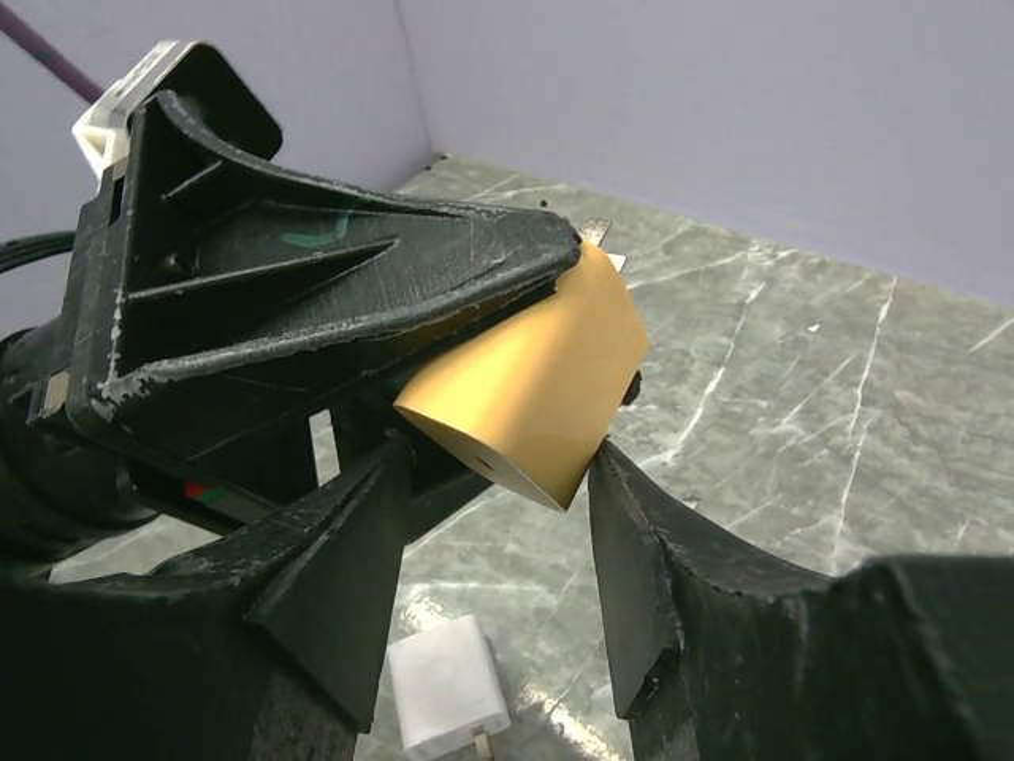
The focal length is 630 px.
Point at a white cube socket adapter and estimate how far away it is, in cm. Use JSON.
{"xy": [449, 696], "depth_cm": 32.1}
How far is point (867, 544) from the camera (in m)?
0.373
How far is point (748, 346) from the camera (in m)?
0.497
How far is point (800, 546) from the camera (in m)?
0.378
